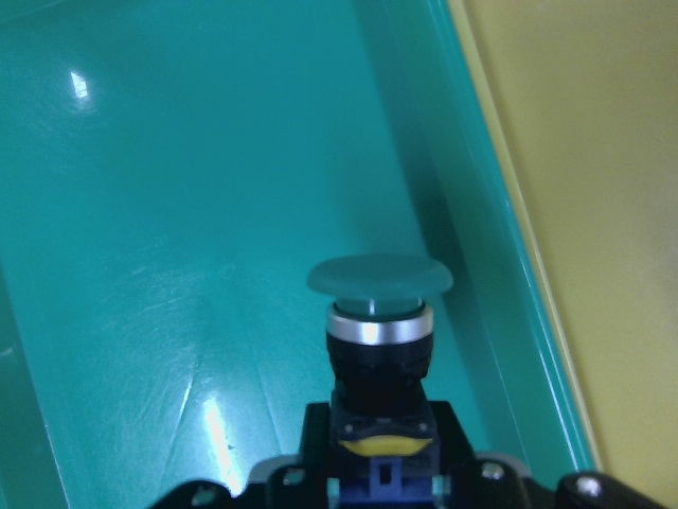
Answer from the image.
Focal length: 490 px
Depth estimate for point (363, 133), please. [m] 0.225 metres
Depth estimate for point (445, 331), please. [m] 0.222 metres
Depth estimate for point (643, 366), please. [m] 0.226 metres
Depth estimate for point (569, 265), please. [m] 0.227 metres
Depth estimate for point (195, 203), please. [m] 0.228 metres
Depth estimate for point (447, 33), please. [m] 0.197 metres
